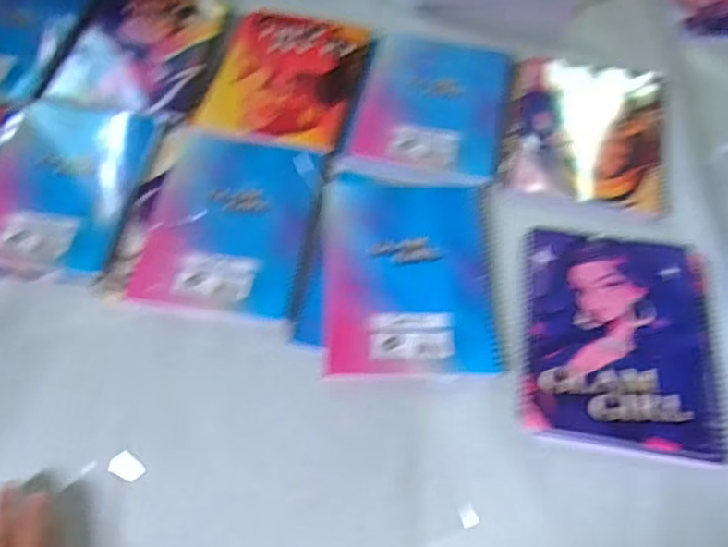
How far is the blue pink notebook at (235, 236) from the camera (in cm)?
59.3
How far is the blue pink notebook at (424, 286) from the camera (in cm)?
56.5
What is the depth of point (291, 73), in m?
0.690
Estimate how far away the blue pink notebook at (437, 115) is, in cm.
67.6
